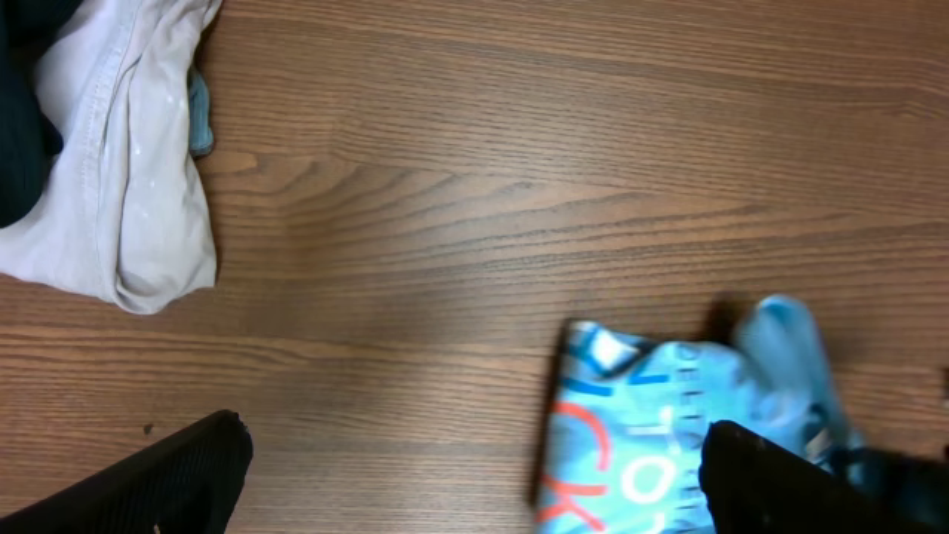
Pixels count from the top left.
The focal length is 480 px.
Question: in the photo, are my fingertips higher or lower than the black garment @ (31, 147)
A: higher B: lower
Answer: B: lower

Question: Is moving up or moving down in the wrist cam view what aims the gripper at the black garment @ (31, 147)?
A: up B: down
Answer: A: up

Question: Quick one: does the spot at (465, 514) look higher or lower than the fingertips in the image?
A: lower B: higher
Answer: A: lower

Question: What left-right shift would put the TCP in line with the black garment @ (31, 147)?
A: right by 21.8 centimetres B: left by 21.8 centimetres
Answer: B: left by 21.8 centimetres

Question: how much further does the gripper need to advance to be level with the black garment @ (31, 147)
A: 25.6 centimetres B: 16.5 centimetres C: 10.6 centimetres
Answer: B: 16.5 centimetres

